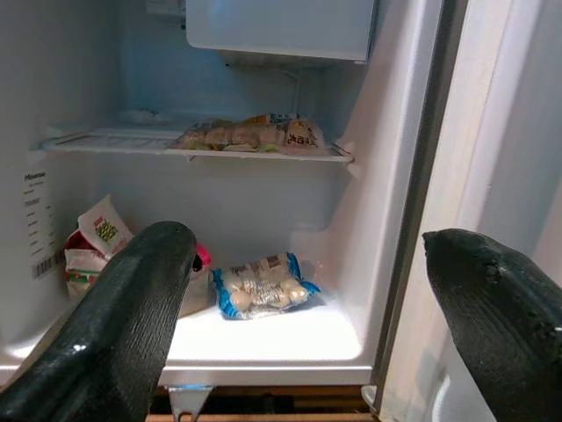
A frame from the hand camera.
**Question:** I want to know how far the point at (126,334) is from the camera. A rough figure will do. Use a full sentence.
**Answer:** The camera is separated from the point at (126,334) by 6 cm.

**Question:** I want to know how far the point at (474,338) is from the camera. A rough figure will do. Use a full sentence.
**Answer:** The camera is separated from the point at (474,338) by 8 cm.

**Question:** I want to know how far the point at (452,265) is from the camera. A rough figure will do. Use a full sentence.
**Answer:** The camera is separated from the point at (452,265) by 9 cm.

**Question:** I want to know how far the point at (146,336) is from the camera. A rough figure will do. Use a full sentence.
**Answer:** The camera is separated from the point at (146,336) by 7 cm.

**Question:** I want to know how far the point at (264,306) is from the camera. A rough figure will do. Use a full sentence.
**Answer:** The camera is separated from the point at (264,306) by 41 cm.

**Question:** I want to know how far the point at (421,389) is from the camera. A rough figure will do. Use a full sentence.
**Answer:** The camera is separated from the point at (421,389) by 24 cm.

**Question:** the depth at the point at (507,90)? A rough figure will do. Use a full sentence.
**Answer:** By my estimate, the point at (507,90) is 16 cm from the camera.

